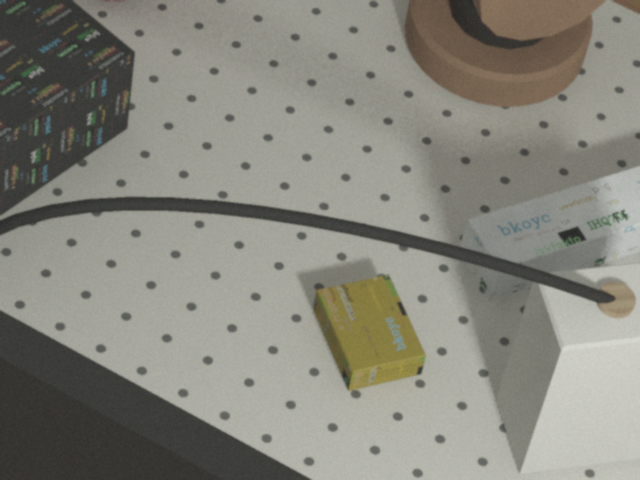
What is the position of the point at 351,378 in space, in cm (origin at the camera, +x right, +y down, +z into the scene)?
(2.1, 9.1, 170.4)

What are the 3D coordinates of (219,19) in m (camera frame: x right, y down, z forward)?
(-0.074, -0.162, 1.907)

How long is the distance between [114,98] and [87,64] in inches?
1.66

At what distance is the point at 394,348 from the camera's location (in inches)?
67.47

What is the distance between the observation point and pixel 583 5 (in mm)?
1833

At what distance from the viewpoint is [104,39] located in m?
1.770

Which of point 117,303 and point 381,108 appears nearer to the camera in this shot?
point 117,303

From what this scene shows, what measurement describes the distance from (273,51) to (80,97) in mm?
197

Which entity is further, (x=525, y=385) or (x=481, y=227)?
(x=481, y=227)

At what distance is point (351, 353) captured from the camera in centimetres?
170.7

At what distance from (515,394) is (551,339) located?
9.3 cm

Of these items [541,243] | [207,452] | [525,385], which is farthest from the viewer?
[541,243]

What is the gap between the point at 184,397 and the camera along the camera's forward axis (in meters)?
1.697

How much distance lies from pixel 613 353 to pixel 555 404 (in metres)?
0.057

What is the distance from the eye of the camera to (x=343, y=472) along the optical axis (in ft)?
5.500

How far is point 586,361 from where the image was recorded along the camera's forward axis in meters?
1.599

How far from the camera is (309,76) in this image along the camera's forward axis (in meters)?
1.883
